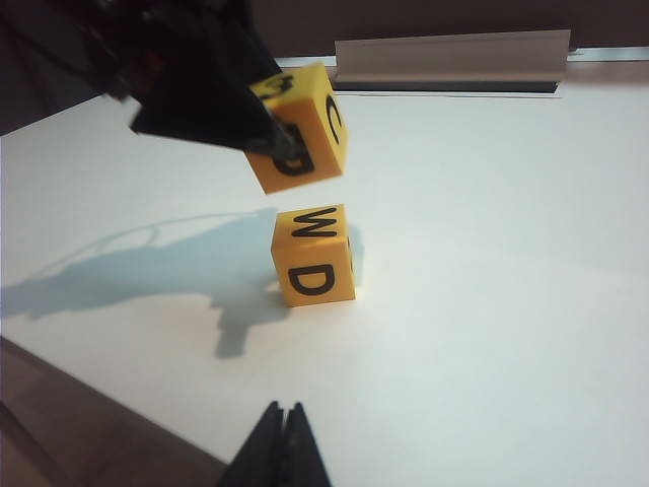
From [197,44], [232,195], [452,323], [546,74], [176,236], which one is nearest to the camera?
[197,44]

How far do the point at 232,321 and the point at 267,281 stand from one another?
1.76 inches

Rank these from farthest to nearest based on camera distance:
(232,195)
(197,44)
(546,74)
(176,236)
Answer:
(546,74), (232,195), (176,236), (197,44)

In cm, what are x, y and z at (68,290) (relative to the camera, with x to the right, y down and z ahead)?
(-21.6, 4.0, 38.2)

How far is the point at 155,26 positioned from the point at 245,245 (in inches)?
8.72

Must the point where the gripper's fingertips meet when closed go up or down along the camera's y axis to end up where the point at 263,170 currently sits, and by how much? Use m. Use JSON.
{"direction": "up", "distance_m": 0.079}

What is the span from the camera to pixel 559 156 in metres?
0.46

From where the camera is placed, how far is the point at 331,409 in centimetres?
24.9

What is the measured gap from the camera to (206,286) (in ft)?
1.18

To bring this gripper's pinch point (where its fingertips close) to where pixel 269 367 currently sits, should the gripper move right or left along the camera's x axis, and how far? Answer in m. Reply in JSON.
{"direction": "left", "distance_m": 0.028}

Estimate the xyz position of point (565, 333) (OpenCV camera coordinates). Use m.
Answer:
(0.137, 0.053, 0.271)

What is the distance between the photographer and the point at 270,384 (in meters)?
0.27

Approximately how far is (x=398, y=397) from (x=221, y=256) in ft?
0.67

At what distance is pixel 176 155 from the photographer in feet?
2.00

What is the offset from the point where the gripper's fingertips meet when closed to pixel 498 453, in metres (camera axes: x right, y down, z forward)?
(0.087, 0.061, 0.121)

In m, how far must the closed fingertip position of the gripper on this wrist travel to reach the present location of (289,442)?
0.01

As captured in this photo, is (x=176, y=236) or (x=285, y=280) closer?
(x=285, y=280)

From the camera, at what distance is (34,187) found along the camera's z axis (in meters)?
0.59

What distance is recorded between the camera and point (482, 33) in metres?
0.69

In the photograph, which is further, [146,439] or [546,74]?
[546,74]

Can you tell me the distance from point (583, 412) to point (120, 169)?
0.57 m

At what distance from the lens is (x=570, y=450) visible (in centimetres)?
21.2

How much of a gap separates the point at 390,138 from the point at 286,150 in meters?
0.32

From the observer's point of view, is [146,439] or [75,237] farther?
[75,237]

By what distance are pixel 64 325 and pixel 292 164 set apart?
0.22 metres

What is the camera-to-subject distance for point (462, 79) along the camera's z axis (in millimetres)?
704

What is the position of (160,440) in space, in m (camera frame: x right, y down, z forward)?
(-0.094, 0.110, 0.257)
